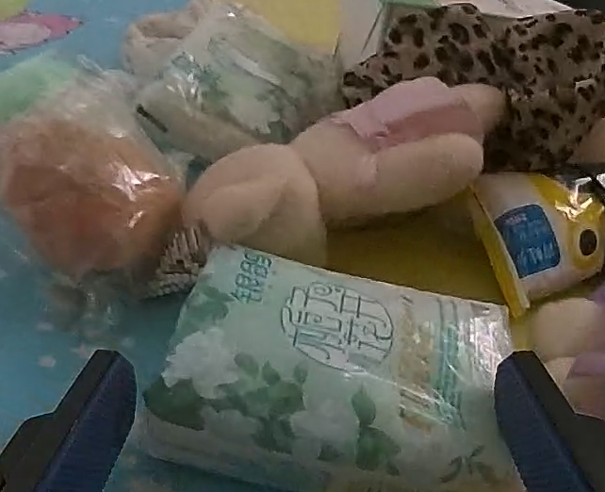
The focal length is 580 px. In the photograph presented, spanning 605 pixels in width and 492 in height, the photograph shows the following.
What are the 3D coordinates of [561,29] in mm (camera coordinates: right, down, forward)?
(86, -71, 171)

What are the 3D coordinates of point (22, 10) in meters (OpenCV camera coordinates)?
(-0.194, -0.157, 0.342)

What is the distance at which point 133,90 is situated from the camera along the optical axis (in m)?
0.192

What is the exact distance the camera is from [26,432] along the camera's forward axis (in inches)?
3.30

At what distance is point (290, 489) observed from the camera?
0.381 feet

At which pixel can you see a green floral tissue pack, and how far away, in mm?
[332, 380], 111 mm

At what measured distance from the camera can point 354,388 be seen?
0.111 m

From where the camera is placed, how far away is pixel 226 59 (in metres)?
0.203

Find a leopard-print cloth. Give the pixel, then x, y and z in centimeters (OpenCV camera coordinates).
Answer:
[501,78], at (6.7, -5.6, 18.2)

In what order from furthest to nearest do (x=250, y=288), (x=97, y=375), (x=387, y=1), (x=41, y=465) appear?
1. (x=387, y=1)
2. (x=250, y=288)
3. (x=97, y=375)
4. (x=41, y=465)

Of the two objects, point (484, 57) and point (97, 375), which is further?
point (484, 57)

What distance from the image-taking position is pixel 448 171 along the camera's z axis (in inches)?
5.88

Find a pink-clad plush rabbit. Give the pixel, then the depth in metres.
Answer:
(351, 172), 0.152 metres

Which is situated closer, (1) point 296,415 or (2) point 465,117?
(1) point 296,415

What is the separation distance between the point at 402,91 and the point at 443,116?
1.5 cm

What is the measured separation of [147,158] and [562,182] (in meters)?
0.131

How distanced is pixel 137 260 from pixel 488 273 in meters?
0.110

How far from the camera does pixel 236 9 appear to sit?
0.225 m

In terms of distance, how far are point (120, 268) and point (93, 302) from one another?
17 mm

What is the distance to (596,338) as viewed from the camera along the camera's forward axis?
0.430ft
